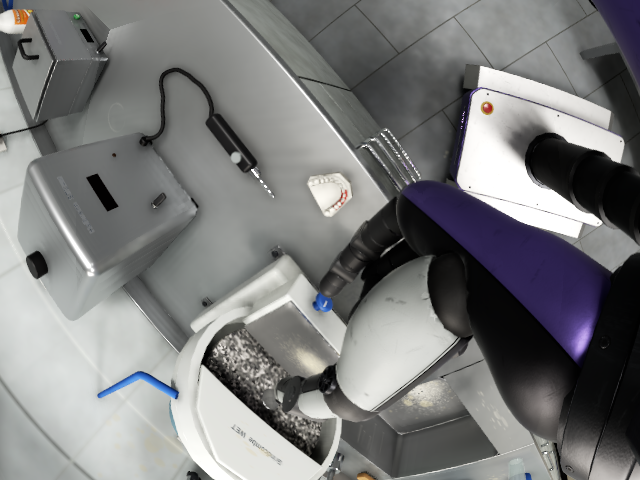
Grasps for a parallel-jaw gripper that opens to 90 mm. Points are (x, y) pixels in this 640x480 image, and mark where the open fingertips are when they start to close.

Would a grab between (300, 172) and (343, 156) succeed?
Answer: No

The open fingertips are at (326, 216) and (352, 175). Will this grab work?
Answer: Yes

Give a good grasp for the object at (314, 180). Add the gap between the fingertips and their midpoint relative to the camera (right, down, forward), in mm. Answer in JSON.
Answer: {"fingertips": [[310, 168], [351, 207]], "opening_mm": 89, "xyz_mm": [17, -82, 484]}

